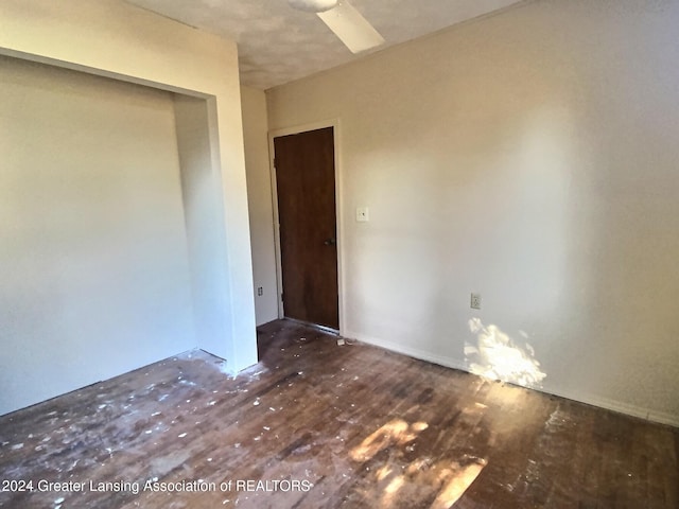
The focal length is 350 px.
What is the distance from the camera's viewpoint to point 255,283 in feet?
12.3

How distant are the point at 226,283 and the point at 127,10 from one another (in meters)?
1.81

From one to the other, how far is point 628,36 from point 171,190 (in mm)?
3232

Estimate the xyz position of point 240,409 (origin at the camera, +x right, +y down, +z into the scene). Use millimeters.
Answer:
(-641, 1004, 2285)

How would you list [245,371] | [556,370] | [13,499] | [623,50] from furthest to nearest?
[245,371] > [556,370] > [623,50] > [13,499]

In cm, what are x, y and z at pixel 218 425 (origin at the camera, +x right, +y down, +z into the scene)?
(-73, 103, 213)

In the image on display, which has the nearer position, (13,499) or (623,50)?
(13,499)

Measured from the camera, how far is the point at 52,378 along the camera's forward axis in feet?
8.02

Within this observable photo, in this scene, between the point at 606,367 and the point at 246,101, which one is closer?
the point at 606,367

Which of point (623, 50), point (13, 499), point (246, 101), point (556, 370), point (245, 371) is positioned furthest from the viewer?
point (246, 101)

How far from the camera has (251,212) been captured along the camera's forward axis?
143 inches

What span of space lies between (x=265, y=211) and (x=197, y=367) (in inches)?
66.3

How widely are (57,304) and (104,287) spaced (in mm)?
294

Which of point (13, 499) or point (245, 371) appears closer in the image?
point (13, 499)

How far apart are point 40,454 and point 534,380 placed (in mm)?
3004

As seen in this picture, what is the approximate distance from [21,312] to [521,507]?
3026 mm

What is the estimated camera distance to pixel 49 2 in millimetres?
1771

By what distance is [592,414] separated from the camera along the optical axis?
83.7 inches

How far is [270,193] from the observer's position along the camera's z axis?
12.5 feet

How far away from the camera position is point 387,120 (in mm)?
2861

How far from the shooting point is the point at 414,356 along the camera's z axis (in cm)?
296

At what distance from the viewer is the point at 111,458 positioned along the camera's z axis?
6.19ft

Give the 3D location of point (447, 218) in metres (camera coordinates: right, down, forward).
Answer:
(0.81, -0.27, 2.66)
